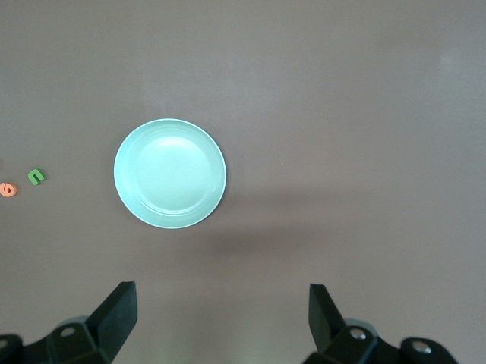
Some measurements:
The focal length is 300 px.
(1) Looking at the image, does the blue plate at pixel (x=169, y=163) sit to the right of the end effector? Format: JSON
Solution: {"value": false}
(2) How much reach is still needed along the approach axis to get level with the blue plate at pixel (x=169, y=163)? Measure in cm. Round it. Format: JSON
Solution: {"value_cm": 39}
